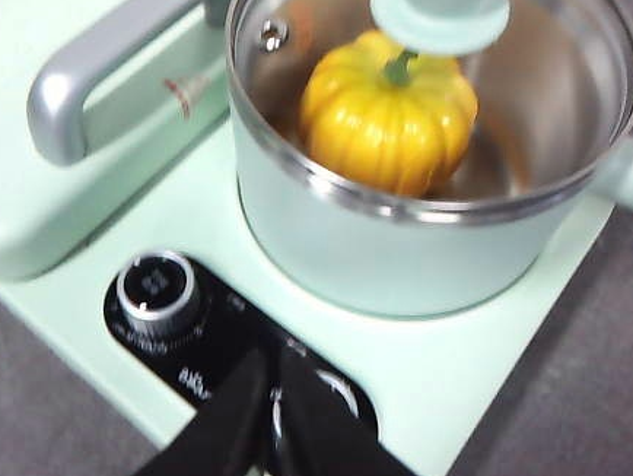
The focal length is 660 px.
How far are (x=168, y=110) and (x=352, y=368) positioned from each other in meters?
0.15

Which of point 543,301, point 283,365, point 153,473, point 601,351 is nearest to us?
point 153,473

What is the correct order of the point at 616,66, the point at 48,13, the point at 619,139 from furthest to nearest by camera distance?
the point at 48,13
the point at 616,66
the point at 619,139

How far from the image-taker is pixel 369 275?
0.26m

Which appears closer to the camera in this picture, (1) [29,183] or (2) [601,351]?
(1) [29,183]

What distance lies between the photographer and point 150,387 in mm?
273

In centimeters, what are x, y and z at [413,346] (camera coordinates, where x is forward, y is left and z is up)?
(29.0, -4.2, -4.7)

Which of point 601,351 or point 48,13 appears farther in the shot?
point 601,351

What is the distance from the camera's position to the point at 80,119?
0.28m

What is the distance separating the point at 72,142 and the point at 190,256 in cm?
7.3

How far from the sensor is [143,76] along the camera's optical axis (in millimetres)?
307

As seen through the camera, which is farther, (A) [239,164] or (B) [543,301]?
(B) [543,301]

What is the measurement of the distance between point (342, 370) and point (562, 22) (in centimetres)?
17.0

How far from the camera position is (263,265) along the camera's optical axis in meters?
0.30

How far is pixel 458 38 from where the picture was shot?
0.23m

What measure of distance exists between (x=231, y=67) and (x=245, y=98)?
15 mm

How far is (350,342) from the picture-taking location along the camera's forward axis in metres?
0.29

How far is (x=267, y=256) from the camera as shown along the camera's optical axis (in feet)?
1.01

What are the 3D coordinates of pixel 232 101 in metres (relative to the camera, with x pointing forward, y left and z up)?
(0.248, 0.032, 0.052)

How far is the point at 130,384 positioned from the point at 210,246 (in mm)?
73

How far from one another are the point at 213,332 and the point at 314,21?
0.496 ft

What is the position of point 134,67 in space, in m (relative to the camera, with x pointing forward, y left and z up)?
(0.307, 0.087, 0.081)

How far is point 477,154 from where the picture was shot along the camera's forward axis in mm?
320
